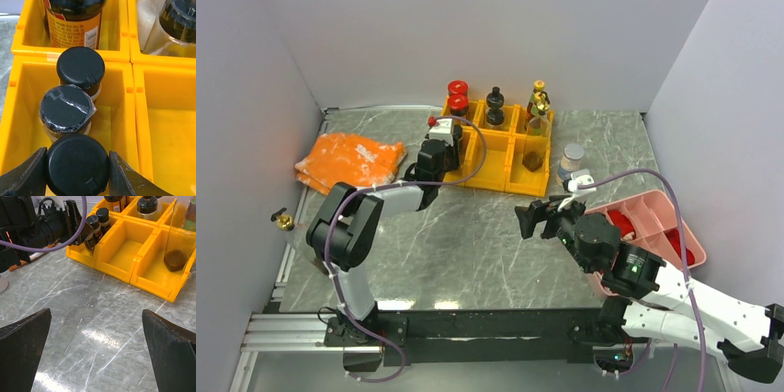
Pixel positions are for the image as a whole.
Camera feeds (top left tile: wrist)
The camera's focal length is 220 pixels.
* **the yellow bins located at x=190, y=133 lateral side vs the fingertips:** right
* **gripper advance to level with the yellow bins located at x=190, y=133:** 9.4 cm
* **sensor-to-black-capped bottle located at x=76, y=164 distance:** 12.9 cm
